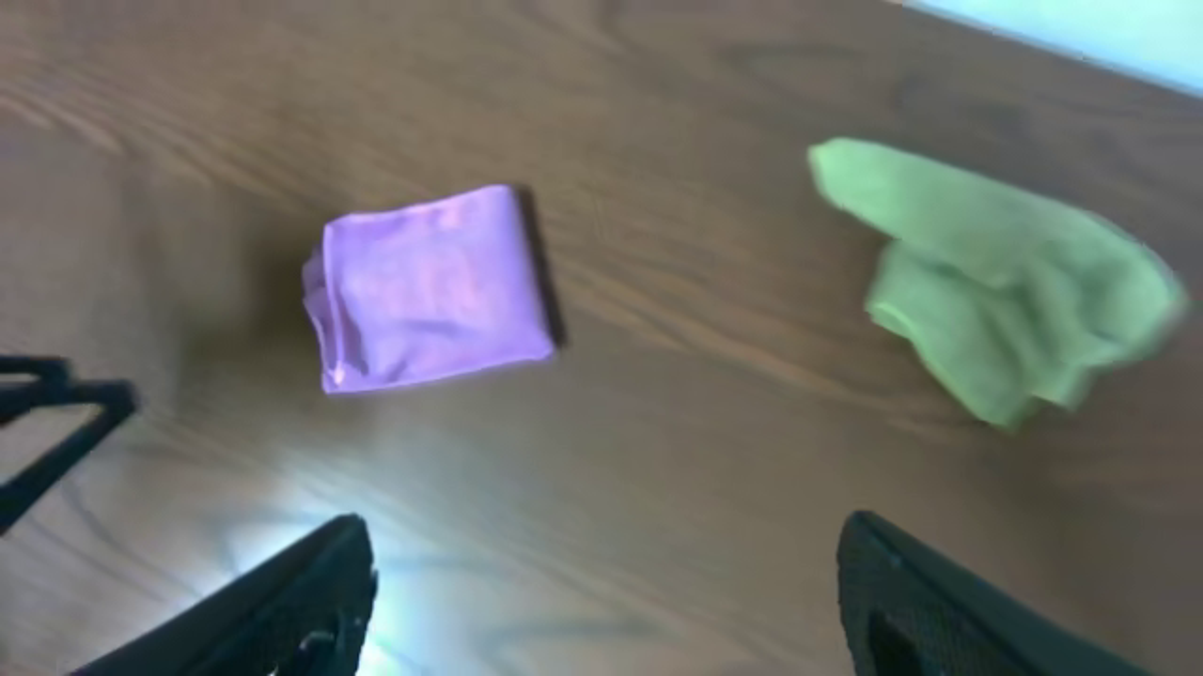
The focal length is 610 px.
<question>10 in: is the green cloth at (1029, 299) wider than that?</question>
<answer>nope</answer>
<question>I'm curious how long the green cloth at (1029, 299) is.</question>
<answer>I make the green cloth at (1029, 299) about 8.7 in.</answer>
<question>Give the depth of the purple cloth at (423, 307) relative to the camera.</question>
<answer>Roughly 16.9 in from the viewpoint.</answer>
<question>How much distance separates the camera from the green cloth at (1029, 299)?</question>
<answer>Estimated at 16.4 in.</answer>
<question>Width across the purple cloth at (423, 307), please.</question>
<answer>roughly 6.3 in</answer>
